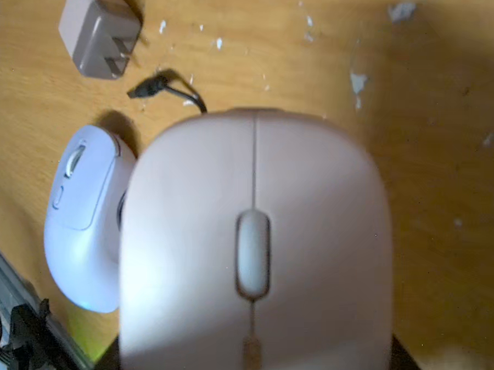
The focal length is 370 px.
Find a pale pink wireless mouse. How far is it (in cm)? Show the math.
Location: (297, 288)
Edge pixels: (120, 289), (392, 289)
Apparent size = 392 - 120 = 272 px
Real size: about 5.2 cm
Depth = focal length * real size / apparent size = 370 * 5.2 / 272 = 7.1 cm
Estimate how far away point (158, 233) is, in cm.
7.0
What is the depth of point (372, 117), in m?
0.129
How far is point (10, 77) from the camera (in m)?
0.356
